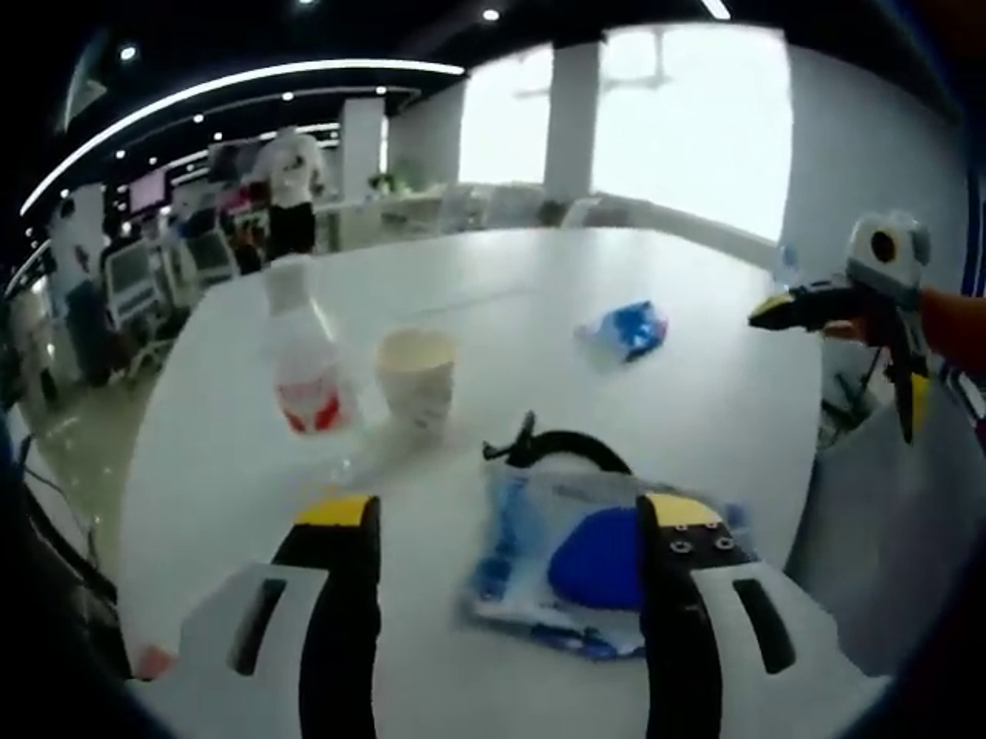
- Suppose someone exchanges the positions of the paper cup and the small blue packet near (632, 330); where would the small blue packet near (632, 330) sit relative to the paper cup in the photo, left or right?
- Left
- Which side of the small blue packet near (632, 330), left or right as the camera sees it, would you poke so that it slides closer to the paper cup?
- Right
